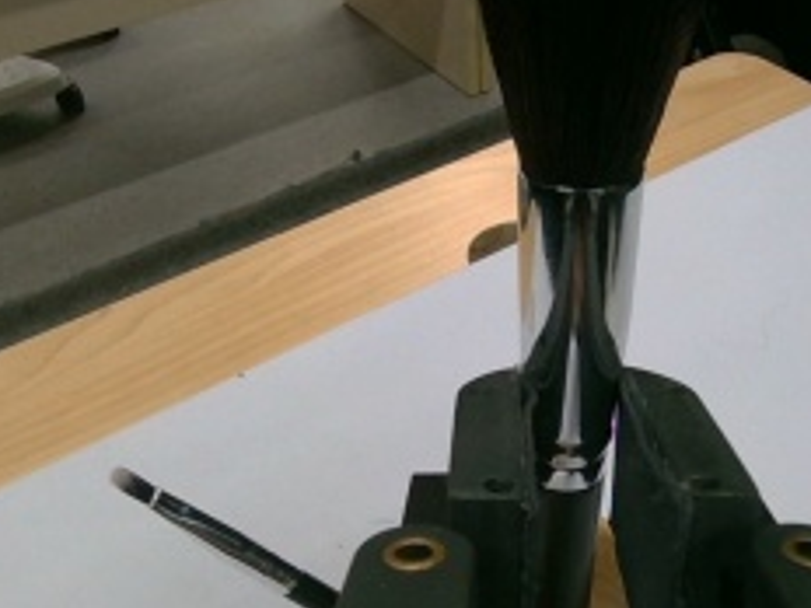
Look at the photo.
Which side of the silver ferrule would you tap to send it away from the middle of the picture, left or right?
left
Splitting the image down the middle and listing items per half, on which half's list, left or right, does the silver ferrule appear?
right
